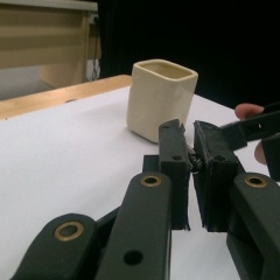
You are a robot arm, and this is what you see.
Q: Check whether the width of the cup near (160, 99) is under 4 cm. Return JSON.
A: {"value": false}
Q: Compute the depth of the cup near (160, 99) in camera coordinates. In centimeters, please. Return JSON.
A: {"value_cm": 35.4}
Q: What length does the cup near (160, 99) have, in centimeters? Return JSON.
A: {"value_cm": 13.2}
